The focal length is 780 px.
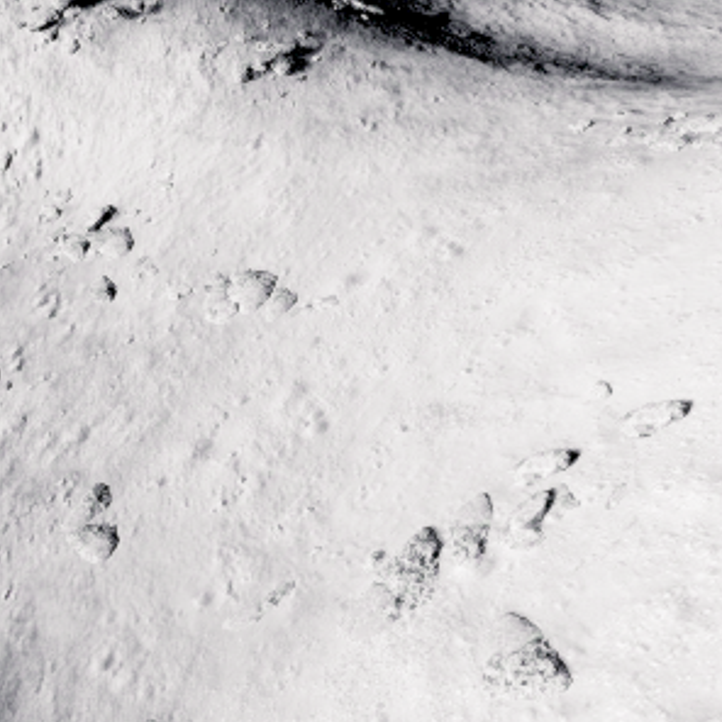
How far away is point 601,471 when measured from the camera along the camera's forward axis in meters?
14.4

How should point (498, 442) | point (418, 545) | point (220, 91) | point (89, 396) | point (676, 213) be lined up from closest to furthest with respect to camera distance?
point (418, 545), point (498, 442), point (676, 213), point (89, 396), point (220, 91)

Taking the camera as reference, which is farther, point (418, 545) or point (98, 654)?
point (98, 654)

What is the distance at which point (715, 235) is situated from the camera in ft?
62.0

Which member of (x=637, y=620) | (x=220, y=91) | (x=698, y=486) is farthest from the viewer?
(x=220, y=91)

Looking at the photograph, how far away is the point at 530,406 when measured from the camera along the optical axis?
1747 centimetres

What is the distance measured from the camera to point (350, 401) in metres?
21.9

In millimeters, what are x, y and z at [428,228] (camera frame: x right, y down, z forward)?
(2453, -4928, 28102)

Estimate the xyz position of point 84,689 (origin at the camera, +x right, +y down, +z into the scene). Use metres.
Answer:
(-5.55, 6.51, 16.39)

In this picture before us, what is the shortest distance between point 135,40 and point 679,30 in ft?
120

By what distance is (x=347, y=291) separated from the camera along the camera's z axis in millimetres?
26943

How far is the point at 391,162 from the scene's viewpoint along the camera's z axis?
3330 cm

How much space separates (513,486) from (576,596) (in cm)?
354

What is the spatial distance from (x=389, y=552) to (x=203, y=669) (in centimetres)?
415

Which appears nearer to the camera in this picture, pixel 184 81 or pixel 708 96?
pixel 708 96

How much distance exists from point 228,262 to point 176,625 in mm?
17451

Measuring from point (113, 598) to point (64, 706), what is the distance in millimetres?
2770

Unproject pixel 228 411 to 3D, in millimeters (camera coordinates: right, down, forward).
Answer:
(-4041, 1431, 24072)

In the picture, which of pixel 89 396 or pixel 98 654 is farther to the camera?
pixel 89 396

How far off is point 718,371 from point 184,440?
15.0 meters

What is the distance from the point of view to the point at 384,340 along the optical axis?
23.6m

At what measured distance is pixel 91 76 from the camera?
41.7 metres

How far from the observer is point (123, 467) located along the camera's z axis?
76.6 feet
